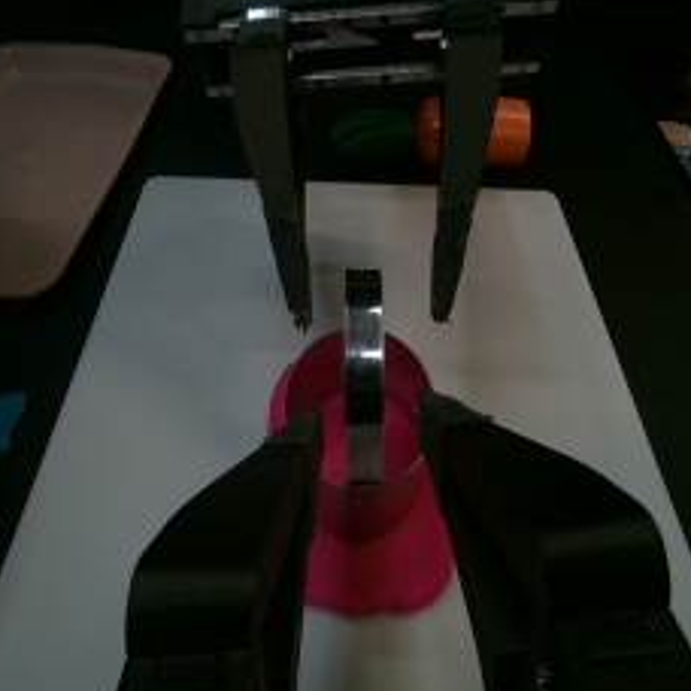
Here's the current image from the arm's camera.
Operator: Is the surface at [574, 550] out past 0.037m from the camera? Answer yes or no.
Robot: Yes
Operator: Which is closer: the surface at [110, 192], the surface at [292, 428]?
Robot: The surface at [292, 428]
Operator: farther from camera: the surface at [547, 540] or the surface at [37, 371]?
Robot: The surface at [37, 371]
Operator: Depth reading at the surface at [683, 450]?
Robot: 0.212m
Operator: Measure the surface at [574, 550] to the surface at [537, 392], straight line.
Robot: 0.165m
